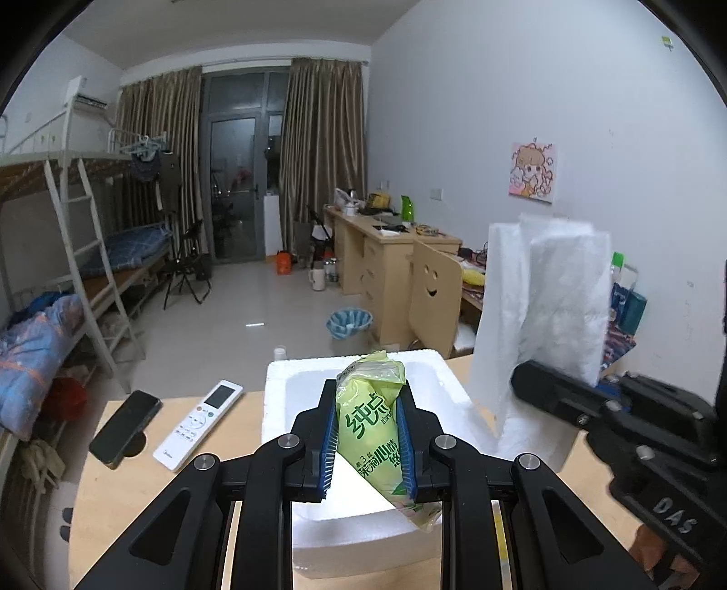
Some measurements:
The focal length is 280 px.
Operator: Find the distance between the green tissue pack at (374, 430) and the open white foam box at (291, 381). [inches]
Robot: 6.4 in
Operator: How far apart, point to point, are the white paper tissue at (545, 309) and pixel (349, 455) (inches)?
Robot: 3.7 in
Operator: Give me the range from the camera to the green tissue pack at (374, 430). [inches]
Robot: 3.8 in
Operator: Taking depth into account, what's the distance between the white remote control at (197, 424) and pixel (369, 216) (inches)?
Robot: 92.2 in
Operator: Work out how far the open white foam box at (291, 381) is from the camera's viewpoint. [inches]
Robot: 9.5 in
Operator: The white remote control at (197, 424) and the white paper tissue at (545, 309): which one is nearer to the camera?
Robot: The white paper tissue
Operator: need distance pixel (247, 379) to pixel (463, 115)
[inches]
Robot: 84.8 in
